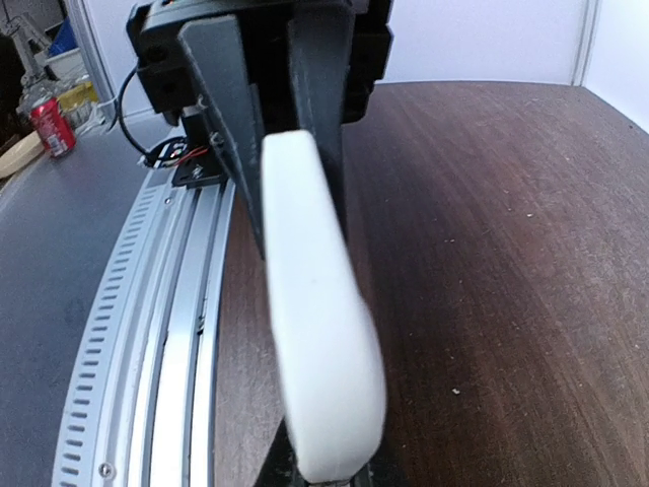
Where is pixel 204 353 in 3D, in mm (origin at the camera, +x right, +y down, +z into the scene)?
(-89, 80, 225)

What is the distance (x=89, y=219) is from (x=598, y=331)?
1.733ft

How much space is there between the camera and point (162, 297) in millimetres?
262

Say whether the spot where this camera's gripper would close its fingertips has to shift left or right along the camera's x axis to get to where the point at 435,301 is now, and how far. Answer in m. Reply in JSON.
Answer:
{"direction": "right", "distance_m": 0.076}

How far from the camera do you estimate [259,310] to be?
9.80 inches

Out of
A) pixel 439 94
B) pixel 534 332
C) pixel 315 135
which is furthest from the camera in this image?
pixel 439 94

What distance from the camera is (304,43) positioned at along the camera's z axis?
9.0 centimetres

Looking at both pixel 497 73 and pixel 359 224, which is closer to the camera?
pixel 359 224

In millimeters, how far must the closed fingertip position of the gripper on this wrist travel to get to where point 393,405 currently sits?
116

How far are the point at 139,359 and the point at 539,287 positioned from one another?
12.41 inches

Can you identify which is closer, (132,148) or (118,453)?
(118,453)

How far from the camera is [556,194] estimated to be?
0.313 meters

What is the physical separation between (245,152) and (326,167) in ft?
0.071

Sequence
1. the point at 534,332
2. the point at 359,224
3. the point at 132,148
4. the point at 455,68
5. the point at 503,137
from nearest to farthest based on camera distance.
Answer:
the point at 534,332
the point at 359,224
the point at 503,137
the point at 132,148
the point at 455,68

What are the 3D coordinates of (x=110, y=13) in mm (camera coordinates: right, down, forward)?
(-387, -401, 427)

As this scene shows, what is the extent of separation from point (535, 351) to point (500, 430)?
64 millimetres

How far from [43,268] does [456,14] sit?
746 millimetres

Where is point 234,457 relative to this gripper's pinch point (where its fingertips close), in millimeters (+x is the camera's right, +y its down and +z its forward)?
(-59, 75, 81)

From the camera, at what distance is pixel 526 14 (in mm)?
505

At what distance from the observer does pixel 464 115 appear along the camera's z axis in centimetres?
44.8

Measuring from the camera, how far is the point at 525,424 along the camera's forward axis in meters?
0.168

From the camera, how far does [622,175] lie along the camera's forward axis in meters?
0.333

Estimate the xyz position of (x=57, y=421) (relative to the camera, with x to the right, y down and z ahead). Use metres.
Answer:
(-0.208, 0.138, 0.179)

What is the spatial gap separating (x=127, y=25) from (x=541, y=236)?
331mm

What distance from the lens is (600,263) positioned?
24.5cm

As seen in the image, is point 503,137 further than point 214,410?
Yes

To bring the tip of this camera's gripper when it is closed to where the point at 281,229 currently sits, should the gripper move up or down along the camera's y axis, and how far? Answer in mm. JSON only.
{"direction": "up", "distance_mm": 56}
